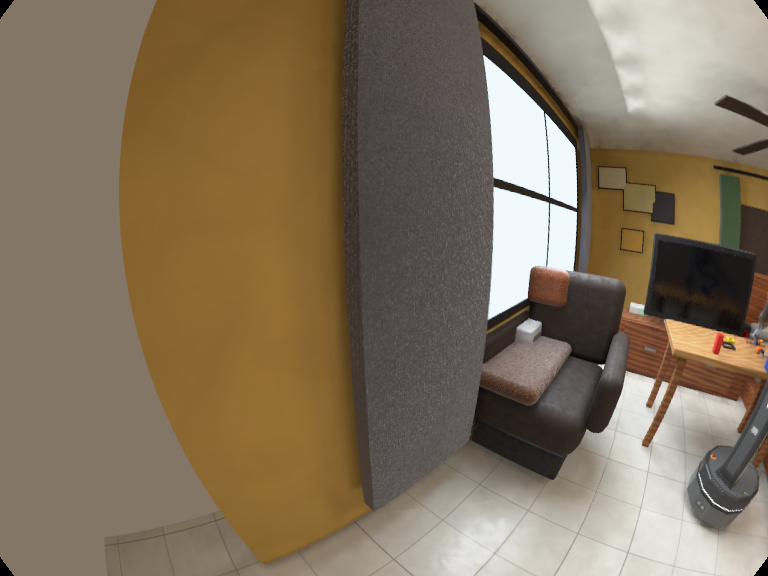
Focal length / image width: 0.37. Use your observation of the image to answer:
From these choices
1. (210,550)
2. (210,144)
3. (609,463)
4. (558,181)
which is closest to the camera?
(210,144)

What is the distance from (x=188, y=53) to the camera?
0.394 metres

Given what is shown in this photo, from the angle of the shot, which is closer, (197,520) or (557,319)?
(197,520)

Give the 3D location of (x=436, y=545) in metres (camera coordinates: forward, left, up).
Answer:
(0.920, -0.246, -1.208)

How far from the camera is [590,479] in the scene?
1.094m

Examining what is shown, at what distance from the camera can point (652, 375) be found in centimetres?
185.9

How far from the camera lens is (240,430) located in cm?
67.3

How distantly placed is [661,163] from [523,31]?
11.154ft

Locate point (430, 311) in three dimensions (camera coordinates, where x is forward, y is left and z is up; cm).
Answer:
(89.9, -15.0, -7.6)

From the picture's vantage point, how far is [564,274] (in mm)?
1585

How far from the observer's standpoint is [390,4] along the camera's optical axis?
56.3cm

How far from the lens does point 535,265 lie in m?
1.825

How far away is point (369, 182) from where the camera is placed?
659 mm

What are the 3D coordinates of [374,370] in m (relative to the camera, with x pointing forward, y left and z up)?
(0.781, 0.027, -0.235)

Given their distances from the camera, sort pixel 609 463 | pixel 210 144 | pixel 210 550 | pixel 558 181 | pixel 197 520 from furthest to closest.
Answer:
pixel 558 181, pixel 609 463, pixel 197 520, pixel 210 550, pixel 210 144

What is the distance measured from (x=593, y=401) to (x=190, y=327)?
5.139 feet

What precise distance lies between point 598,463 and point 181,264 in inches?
89.60

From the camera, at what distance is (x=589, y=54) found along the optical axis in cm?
111.1

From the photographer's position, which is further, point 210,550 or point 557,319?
point 557,319

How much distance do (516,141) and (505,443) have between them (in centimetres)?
178.0

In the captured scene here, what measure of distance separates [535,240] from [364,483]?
178.6 cm

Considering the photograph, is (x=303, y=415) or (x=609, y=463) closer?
(x=303, y=415)

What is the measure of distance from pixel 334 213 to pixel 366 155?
0.651 ft
